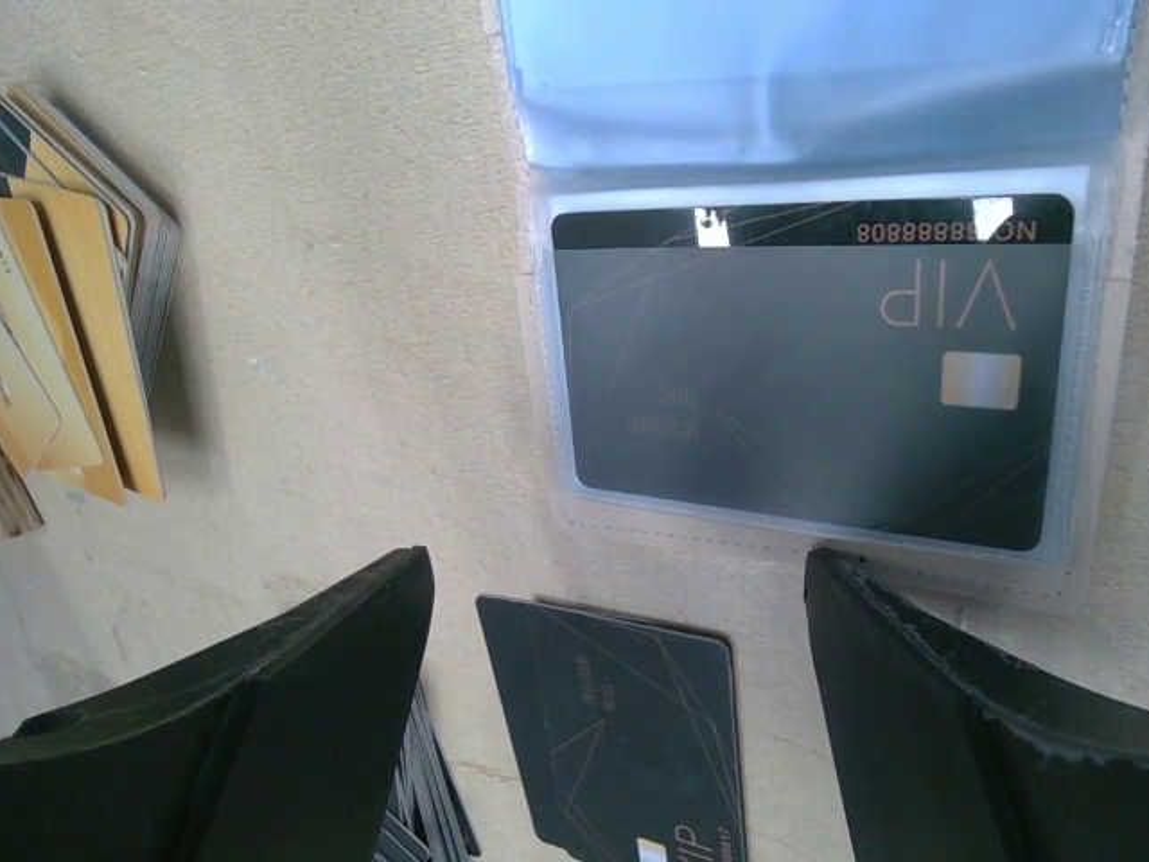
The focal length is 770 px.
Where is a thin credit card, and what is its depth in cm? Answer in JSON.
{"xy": [810, 345], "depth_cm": 12.7}
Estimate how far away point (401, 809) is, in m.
0.23
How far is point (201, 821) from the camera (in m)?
0.07
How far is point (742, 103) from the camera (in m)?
0.12
